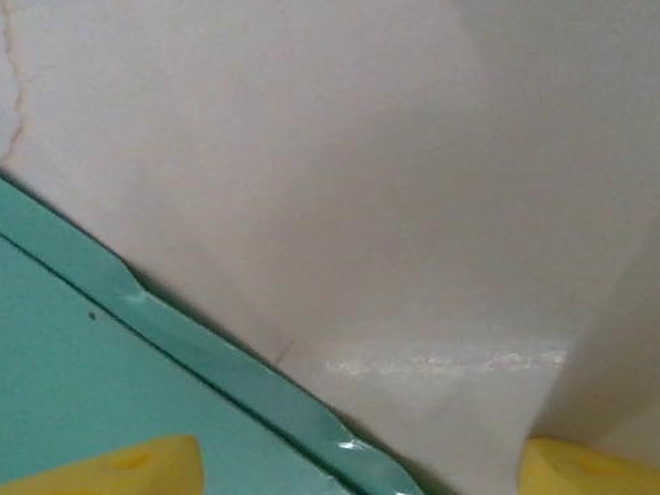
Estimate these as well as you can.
Could you estimate how far the point at [627, 316] is from the camera?
(A) 7.1cm
(B) 49.1cm
(C) 25.8cm
(D) 13.6cm
A
What's the distance to the point at [639, 146] from the camera position?
(A) 6.2cm
(B) 13.5cm
(C) 29.5cm
(D) 2.8cm
A
depth check: the point at [447, 28] beyond the point at [242, 282]?
(A) Yes
(B) No
B
Please tell me the depth of the point at [440, 87] as seen from the camera.
(A) 3.1cm
(B) 6.6cm
B
depth of the point at [299, 10]
(A) 6.8cm
(B) 1.7cm
(C) 13.4cm
(D) 3.4cm
A
